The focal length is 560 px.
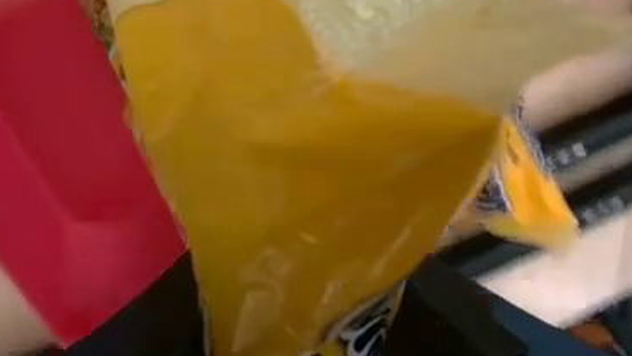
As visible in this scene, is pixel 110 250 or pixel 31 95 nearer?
pixel 31 95

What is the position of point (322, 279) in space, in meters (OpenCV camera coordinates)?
(0.000, 0.011, 0.062)

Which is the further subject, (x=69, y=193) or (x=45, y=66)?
(x=69, y=193)

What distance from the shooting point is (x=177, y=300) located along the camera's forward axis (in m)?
0.07

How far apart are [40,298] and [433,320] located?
0.22m

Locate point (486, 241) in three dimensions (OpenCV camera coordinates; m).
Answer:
(0.095, 0.036, 0.329)

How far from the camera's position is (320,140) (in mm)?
57

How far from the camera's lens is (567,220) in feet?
0.64

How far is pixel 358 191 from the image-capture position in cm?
5.8

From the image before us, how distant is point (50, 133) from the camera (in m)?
0.21

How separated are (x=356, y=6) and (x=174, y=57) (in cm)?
2.1

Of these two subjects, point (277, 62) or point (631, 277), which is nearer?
point (277, 62)

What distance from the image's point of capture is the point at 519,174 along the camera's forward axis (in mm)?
183

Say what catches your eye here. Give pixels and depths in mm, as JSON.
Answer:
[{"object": "red tray", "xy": [0, 135], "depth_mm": 198}, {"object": "yellow packet", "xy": [291, 135], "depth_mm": 57}]

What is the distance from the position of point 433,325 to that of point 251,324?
26 millimetres

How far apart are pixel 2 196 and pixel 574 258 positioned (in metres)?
0.34

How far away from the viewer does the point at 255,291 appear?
64mm

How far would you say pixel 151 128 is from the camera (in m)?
0.06
